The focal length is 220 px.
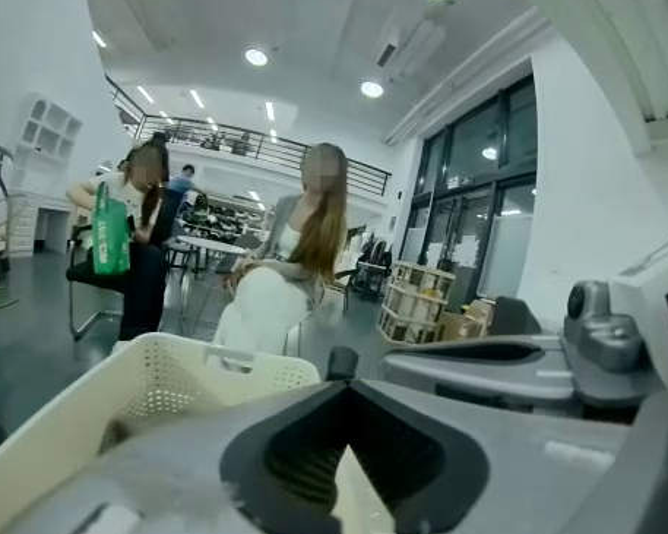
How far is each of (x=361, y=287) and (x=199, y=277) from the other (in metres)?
3.229

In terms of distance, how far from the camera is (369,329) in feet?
8.538

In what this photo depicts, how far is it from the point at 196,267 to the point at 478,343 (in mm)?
3405

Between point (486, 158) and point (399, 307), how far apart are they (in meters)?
3.137

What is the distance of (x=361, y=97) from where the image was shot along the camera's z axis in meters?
4.768

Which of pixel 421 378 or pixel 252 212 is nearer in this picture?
pixel 421 378

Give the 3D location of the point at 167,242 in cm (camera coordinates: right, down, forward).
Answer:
(-96.9, -14.7, 111.7)

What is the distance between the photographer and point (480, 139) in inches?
131.57

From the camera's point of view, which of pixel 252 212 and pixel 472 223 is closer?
pixel 472 223

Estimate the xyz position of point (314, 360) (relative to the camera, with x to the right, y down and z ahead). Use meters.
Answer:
(-0.146, 0.706, 1.587)

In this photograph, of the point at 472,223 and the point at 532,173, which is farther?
the point at 472,223

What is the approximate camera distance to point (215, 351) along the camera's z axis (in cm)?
27.8

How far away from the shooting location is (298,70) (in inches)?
168.39

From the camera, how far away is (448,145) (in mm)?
4188

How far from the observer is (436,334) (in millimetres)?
2283

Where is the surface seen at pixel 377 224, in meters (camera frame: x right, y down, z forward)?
(1.234, -1.201, 6.096)

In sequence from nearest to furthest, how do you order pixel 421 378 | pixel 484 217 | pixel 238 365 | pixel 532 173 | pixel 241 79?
pixel 421 378
pixel 238 365
pixel 532 173
pixel 484 217
pixel 241 79

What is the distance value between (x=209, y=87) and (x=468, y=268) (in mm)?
7459

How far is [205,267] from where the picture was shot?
11.090 feet

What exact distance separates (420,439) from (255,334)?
0.709 metres

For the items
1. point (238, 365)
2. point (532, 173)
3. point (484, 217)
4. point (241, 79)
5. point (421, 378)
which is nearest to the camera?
point (421, 378)

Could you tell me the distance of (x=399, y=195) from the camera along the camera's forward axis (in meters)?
5.227

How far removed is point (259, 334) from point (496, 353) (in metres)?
0.697
